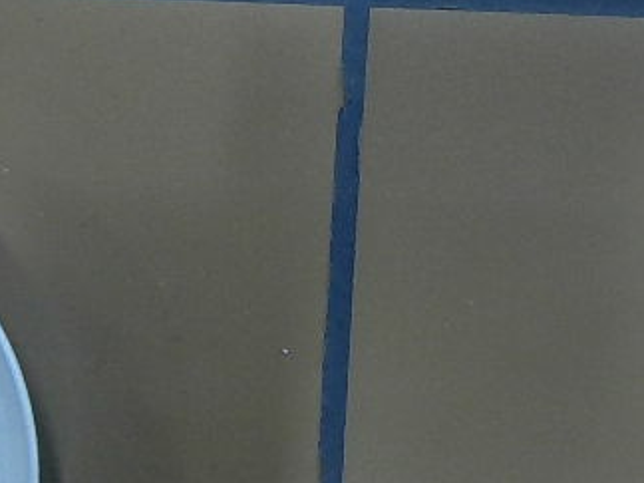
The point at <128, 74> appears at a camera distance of 0.367m.
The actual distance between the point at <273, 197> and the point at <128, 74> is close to 0.077m.
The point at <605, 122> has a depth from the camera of 0.353m.
